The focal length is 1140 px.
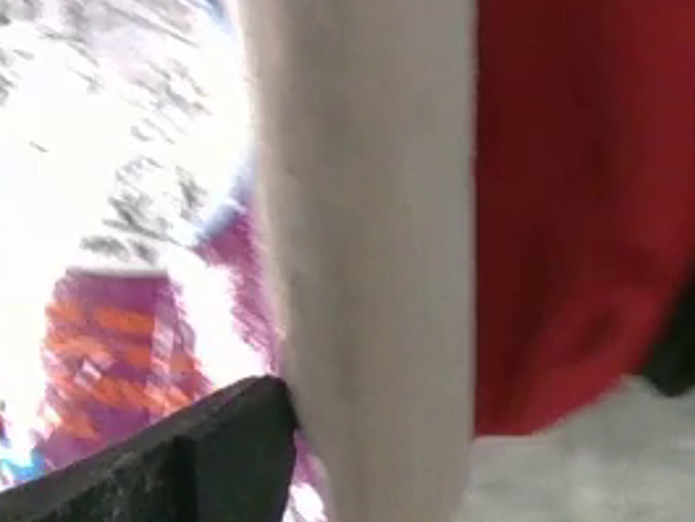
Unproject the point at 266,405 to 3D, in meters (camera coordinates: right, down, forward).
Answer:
(-0.009, 0.017, 0.143)

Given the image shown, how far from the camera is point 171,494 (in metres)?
0.120

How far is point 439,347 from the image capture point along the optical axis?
0.563 ft

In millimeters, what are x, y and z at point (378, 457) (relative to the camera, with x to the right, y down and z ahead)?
(5, 28, 165)

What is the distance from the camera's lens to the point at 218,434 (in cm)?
13.1

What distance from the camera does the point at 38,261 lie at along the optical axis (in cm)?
16.0

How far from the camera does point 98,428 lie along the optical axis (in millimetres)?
169

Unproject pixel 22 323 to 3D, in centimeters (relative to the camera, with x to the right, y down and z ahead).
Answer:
(-4.1, 0.8, 16.7)

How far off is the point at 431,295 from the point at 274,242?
0.035m

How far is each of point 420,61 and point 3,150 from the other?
0.052 m

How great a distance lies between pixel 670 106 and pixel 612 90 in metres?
0.015

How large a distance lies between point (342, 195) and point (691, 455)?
22.1 centimetres

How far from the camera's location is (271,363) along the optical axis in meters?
0.149

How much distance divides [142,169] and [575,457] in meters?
0.264

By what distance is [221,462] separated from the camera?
0.429ft

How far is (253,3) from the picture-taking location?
0.125 meters

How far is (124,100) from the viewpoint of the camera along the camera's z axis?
0.144 m
